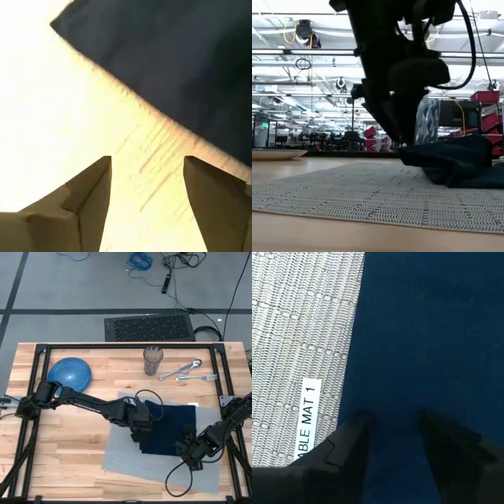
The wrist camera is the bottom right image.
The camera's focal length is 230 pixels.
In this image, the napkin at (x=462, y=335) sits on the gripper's right.
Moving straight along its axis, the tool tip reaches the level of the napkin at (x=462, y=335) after 10 millimeters.
